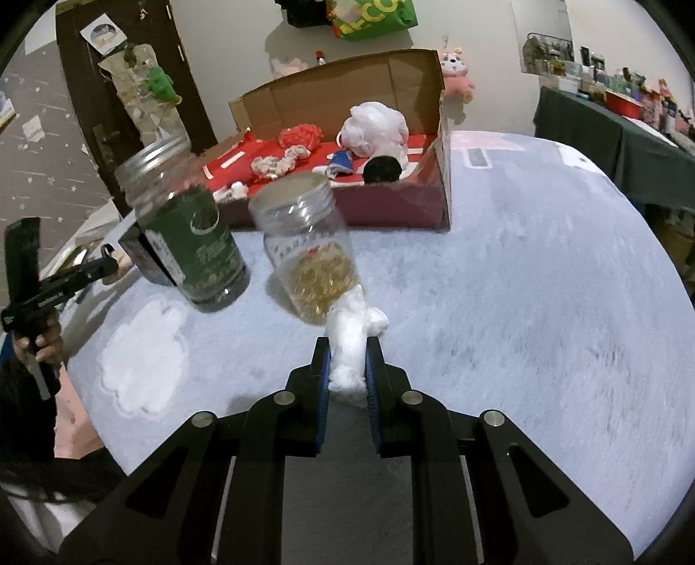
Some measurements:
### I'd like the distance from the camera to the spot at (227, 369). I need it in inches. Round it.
about 6 in

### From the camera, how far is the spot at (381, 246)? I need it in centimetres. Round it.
about 19 cm

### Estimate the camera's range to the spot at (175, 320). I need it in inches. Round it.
about 7 in

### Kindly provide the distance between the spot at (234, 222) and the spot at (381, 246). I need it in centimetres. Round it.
about 16 cm

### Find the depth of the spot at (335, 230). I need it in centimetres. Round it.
about 13 cm

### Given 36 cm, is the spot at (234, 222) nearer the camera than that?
yes

